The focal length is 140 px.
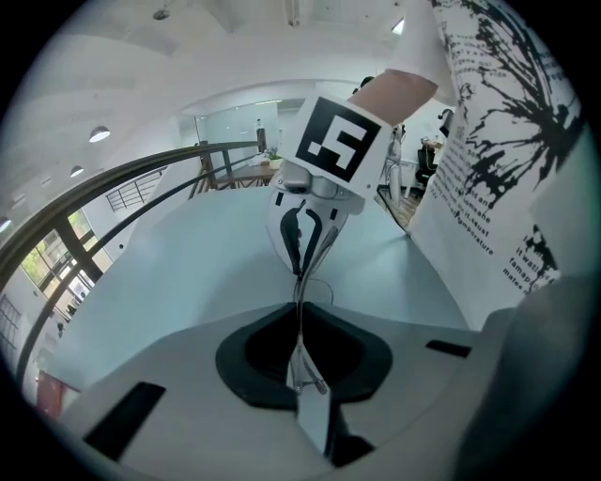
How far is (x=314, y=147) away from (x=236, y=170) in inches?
65.44

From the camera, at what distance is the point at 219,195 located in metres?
0.601

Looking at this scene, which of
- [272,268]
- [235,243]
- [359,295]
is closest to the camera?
[359,295]

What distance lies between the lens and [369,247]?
0.257 meters

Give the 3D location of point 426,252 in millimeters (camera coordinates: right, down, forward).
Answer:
(259, 34, 229)

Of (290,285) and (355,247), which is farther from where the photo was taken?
(355,247)

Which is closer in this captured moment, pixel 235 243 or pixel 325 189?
pixel 325 189

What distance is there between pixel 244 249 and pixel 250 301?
0.397ft

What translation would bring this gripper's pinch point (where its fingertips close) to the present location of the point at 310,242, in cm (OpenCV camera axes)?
(0.6, -4.4, 7.2)

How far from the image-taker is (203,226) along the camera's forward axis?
0.365 meters

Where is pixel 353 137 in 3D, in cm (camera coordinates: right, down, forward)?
(4.1, -7.5, 9.1)

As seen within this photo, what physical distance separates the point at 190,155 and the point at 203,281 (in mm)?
1086

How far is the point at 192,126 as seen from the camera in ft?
10.134

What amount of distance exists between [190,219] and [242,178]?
0.816 metres

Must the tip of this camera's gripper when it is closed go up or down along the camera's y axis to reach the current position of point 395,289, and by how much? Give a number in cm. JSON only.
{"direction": "down", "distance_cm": 2.6}

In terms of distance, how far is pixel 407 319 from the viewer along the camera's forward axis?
136 millimetres

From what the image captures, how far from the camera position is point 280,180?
149 millimetres

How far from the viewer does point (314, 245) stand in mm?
180

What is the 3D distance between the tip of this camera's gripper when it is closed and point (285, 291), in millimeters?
90

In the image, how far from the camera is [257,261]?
0.244m

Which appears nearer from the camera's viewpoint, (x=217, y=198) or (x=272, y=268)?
(x=272, y=268)

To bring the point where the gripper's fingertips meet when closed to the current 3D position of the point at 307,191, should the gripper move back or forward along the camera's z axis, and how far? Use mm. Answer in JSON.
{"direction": "forward", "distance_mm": 26}

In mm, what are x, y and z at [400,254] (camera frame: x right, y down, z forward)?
(194, 35, 236)

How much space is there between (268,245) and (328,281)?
14.0 cm

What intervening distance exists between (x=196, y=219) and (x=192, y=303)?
0.342 meters

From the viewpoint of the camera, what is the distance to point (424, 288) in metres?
0.170

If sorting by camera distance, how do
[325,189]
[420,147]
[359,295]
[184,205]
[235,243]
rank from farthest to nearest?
[420,147], [184,205], [235,243], [359,295], [325,189]
